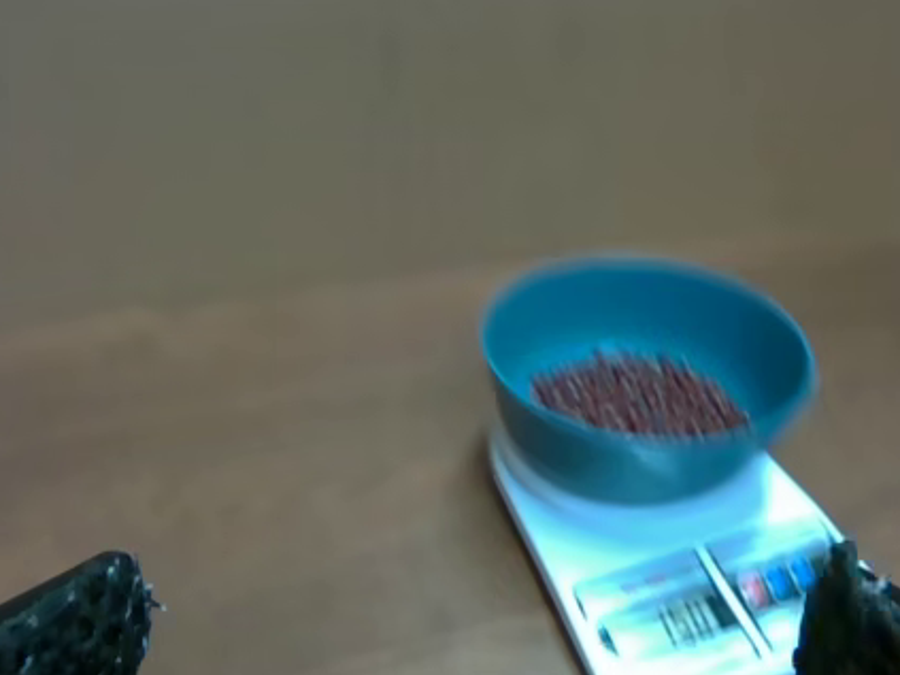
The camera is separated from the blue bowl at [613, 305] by four hundred thirty-three millimetres.
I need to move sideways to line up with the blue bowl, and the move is eighty millimetres right.
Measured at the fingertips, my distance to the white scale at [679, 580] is two hundred sixty-seven millimetres.
